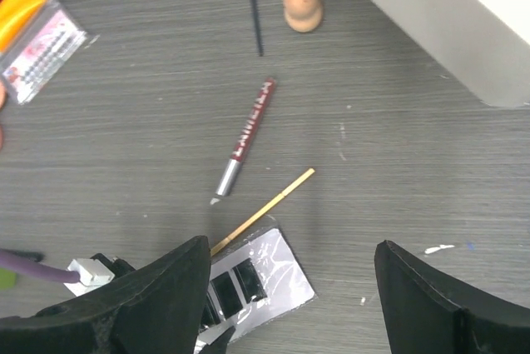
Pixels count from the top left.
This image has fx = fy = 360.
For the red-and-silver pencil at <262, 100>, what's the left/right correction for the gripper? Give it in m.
0.033 meters left
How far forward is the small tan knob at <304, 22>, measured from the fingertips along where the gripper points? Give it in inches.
About 11.1 inches
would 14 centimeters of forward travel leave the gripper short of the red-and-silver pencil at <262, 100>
Yes
